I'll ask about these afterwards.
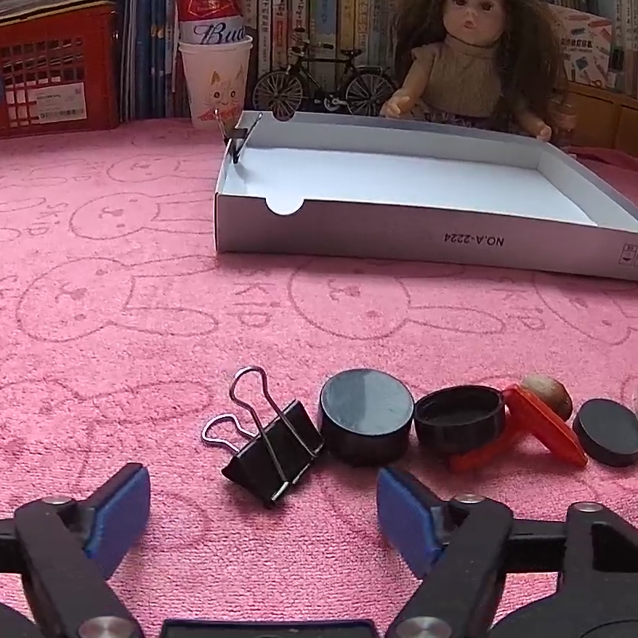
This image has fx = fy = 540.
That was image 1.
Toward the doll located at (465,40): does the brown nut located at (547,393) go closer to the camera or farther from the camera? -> Farther.
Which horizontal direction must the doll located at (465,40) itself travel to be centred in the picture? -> Left.
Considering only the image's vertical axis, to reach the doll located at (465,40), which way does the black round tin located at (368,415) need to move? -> Up.
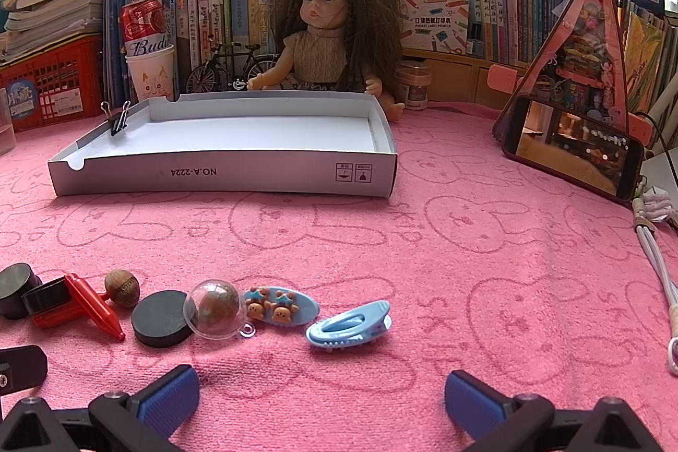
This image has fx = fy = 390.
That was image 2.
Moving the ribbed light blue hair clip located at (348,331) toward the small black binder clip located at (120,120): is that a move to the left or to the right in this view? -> Left.
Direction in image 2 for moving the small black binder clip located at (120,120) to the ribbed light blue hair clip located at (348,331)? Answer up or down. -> Down.
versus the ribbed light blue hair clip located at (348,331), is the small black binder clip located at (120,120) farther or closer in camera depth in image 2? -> Farther.
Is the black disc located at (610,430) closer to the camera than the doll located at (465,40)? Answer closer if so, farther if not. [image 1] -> Closer.
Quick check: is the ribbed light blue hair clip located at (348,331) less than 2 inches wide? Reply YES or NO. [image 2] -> YES.
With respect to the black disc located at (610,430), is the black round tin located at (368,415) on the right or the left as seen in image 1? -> Left.
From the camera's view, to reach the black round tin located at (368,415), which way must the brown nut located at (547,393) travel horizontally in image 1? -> Left.
